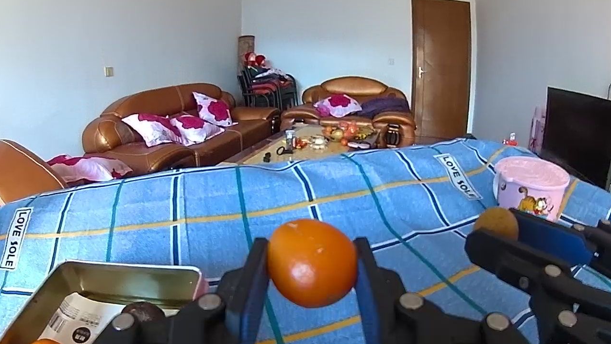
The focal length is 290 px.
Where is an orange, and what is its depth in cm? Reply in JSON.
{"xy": [312, 258], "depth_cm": 9.9}
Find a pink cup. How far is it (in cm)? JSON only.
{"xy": [533, 185], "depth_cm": 25.1}
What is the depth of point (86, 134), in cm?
185.5
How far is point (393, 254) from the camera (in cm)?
28.6
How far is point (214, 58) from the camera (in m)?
3.582
